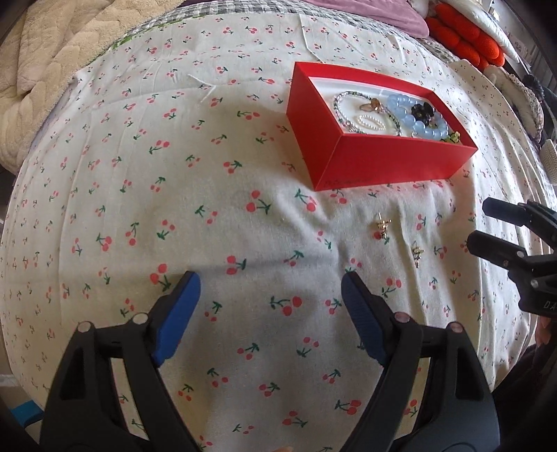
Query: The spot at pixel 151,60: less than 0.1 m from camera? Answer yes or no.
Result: No.
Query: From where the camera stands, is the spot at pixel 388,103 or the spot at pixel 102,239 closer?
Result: The spot at pixel 102,239.
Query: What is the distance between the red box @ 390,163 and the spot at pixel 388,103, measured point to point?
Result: 0.076 m.
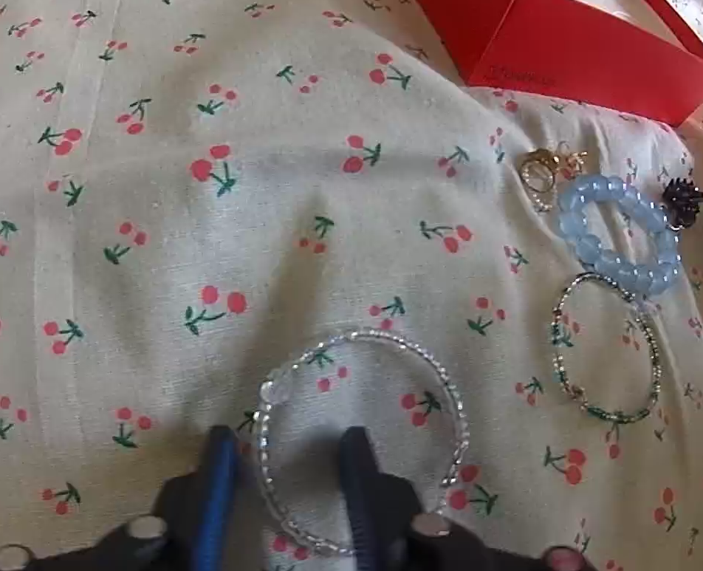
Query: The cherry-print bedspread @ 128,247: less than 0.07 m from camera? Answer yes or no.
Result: No.
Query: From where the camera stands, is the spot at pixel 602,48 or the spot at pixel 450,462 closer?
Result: The spot at pixel 450,462.
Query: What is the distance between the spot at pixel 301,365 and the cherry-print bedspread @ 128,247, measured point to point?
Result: 0.061 m.
